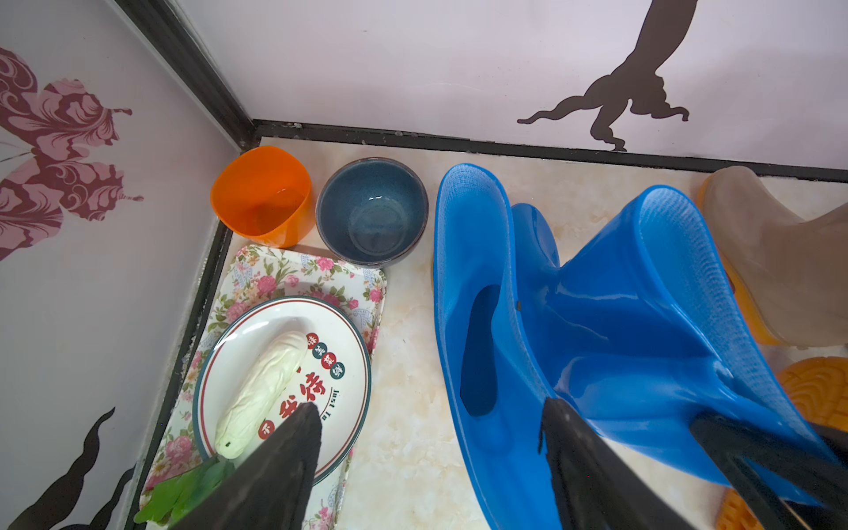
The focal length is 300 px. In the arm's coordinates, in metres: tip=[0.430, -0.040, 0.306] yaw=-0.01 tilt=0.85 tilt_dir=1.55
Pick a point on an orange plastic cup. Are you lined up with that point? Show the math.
Orange plastic cup: pixel (263, 203)
Going straight down, the gripper lands at: (424, 390)
Gap right in the image ≈ -0.226 m
Gap up in the image ≈ 0.228 m
Image right, in the arm's axes = (cos(yaw), sin(yaw)) = (cos(-0.01), sin(-0.01)) = (1.000, -0.010)
Image up, in the arm's axes = (-sin(yaw), cos(yaw)) = (0.010, 1.000)
Move = gap right · image right + gap up · image up = -0.226 · (1.000, -0.010) + 0.228 · (0.010, 1.000) = (-0.224, 0.230) m
Goal = tip + move = (0.430, -0.040) + (-0.224, 0.230) = (0.206, 0.190) m
Distance to move = √((-0.224)² + 0.230²) = 0.321 m
Lined up (within 0.02 m)? 0.321 ≥ 0.02, so no
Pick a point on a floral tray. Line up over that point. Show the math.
Floral tray: pixel (269, 273)
Going straight down, the gripper lands at: (424, 390)
Gap right in the image ≈ -0.207 m
Gap up in the image ≈ 0.137 m
Image right, in the arm's axes = (cos(yaw), sin(yaw)) = (cos(-0.01), sin(-0.01)) = (1.000, -0.010)
Image up, in the arm's axes = (-sin(yaw), cos(yaw)) = (0.010, 1.000)
Move = gap right · image right + gap up · image up = -0.207 · (1.000, -0.010) + 0.137 · (0.010, 1.000) = (-0.206, 0.139) m
Goal = tip + move = (0.430, -0.040) + (-0.206, 0.139) = (0.224, 0.099) m
Distance to move = √((-0.206)² + 0.139²) = 0.249 m
Lined up already (within 0.02 m)? 0.249 ≥ 0.02, so no
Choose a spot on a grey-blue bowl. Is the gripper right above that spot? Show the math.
Grey-blue bowl: pixel (372, 208)
Going straight down, the gripper lands at: (424, 390)
Gap right in the image ≈ -0.073 m
Gap up in the image ≈ 0.221 m
Image right, in the arm's axes = (cos(yaw), sin(yaw)) = (cos(-0.01), sin(-0.01)) = (1.000, -0.010)
Image up, in the arm's axes = (-sin(yaw), cos(yaw)) = (0.010, 1.000)
Move = gap right · image right + gap up · image up = -0.073 · (1.000, -0.010) + 0.221 · (0.010, 1.000) = (-0.071, 0.222) m
Goal = tip + move = (0.430, -0.040) + (-0.071, 0.222) = (0.359, 0.182) m
Distance to move = √((-0.071)² + 0.222²) = 0.233 m
Lined up (within 0.02 m)? 0.233 ≥ 0.02, so no
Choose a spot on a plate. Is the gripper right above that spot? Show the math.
Plate: pixel (331, 381)
Going straight down, the gripper lands at: (424, 390)
Gap right in the image ≈ -0.111 m
Gap up in the image ≈ 0.010 m
Image right, in the arm's axes = (cos(yaw), sin(yaw)) = (cos(-0.01), sin(-0.01)) = (1.000, -0.010)
Image up, in the arm's axes = (-sin(yaw), cos(yaw)) = (0.010, 1.000)
Move = gap right · image right + gap up · image up = -0.111 · (1.000, -0.010) + 0.010 · (0.010, 1.000) = (-0.111, 0.011) m
Goal = tip + move = (0.430, -0.040) + (-0.111, 0.011) = (0.319, -0.029) m
Distance to move = √((-0.111)² + 0.011²) = 0.112 m
Lined up (within 0.02 m)? 0.112 ≥ 0.02, so no
